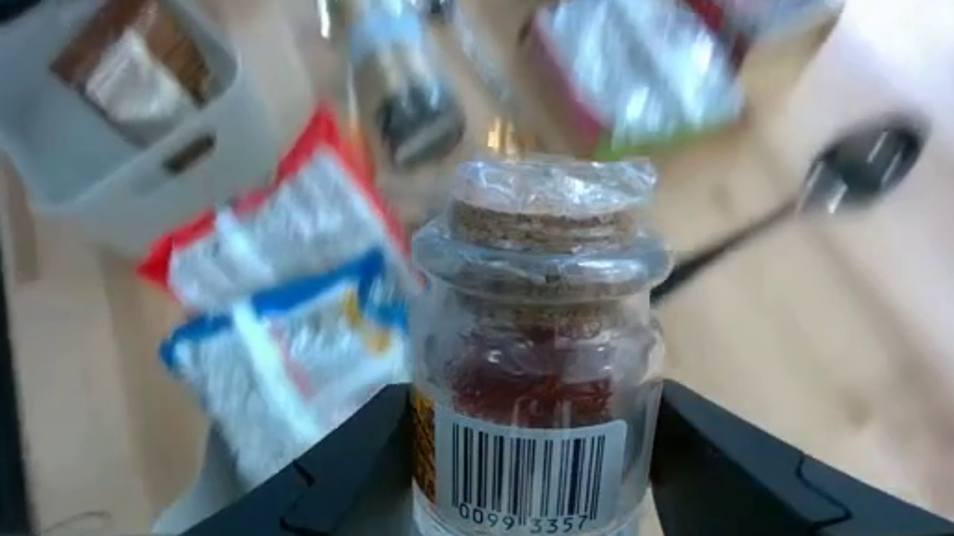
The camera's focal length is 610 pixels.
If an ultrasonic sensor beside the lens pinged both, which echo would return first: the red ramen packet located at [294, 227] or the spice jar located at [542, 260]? the spice jar
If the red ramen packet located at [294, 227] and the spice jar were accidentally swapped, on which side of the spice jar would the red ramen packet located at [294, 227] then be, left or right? right
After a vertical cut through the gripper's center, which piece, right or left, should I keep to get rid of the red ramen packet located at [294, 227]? right
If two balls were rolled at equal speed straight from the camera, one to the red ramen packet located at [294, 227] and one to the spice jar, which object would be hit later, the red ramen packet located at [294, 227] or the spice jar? the red ramen packet
